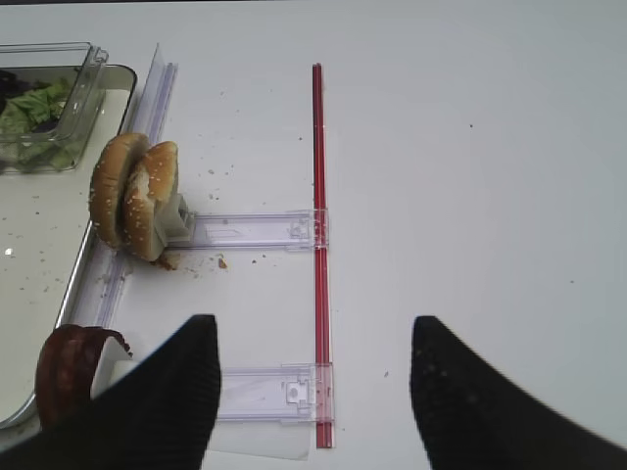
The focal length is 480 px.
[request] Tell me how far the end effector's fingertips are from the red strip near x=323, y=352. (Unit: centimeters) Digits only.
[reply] 23.3
